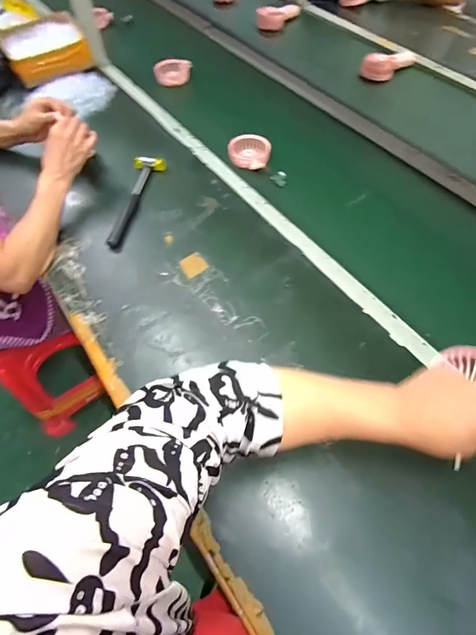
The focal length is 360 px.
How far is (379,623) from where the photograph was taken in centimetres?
43.7

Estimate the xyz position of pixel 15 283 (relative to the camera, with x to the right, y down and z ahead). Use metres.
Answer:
(-0.377, -0.058, 0.605)

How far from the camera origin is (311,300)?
60.6cm

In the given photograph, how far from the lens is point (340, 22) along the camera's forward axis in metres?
1.137

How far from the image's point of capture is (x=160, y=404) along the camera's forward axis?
0.281 metres

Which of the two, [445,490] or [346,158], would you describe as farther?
[346,158]

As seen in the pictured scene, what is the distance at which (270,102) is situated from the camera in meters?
0.946

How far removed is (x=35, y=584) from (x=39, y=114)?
810mm

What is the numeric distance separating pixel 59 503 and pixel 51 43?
118.7 cm

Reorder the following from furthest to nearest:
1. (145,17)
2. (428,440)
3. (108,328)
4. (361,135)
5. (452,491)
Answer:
(145,17)
(361,135)
(108,328)
(452,491)
(428,440)

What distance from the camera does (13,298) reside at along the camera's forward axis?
2.407 feet

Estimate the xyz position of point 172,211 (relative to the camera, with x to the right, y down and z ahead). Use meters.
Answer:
(-0.130, -0.210, 0.708)

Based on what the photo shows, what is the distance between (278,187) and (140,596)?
0.725 m

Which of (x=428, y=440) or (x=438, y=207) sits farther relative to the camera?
(x=438, y=207)

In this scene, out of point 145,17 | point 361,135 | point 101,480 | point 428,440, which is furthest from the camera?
point 145,17

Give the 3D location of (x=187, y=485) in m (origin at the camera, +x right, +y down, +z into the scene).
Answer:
(-0.035, 0.117, 0.249)

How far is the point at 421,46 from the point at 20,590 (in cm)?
166.3

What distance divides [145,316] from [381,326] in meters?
0.388

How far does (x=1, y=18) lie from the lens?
103.5cm

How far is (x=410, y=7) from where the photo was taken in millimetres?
1189

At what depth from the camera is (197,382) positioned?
31.0 cm

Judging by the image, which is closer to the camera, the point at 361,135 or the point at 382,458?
the point at 382,458

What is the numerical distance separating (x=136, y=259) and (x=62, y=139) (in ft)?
0.821
